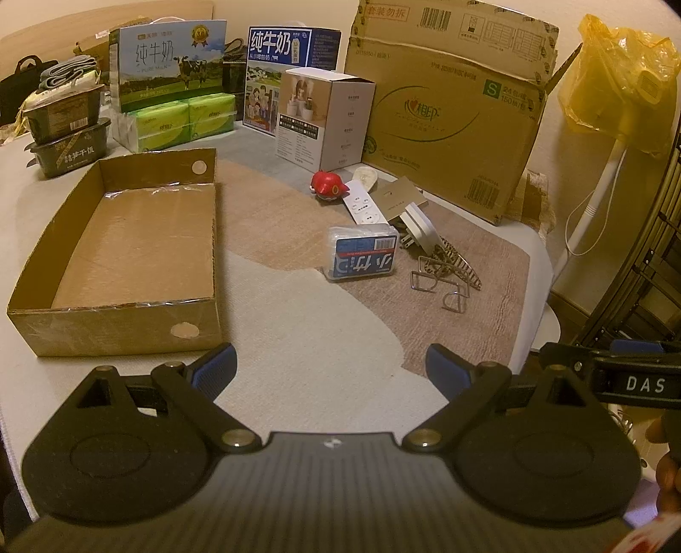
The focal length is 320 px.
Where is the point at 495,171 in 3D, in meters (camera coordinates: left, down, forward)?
(-0.285, -0.172, 0.485)

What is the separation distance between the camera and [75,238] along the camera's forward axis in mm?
323

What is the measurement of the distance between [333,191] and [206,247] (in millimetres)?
211

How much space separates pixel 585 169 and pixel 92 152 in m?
1.428

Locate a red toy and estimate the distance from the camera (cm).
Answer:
(327, 184), 47.6 cm

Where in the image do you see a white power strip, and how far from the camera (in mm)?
[364,206], 464 mm

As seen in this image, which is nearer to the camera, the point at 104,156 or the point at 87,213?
the point at 87,213

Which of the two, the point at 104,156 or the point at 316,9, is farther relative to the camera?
the point at 316,9

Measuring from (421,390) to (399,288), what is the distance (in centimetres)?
13.6

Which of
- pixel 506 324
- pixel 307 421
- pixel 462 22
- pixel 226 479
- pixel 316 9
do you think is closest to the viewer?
pixel 226 479

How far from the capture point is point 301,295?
0.338 m

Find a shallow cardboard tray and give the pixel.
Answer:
[128,251]

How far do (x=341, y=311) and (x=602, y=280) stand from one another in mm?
1228

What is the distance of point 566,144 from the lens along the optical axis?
0.808 m

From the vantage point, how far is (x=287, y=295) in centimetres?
33.4

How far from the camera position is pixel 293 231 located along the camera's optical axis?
424 mm

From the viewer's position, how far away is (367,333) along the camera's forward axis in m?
0.312

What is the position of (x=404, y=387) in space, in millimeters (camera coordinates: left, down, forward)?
(-65, 106, 269)

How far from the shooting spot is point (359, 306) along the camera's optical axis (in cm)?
33.8

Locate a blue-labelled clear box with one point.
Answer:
(364,253)

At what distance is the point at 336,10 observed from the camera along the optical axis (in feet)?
3.431
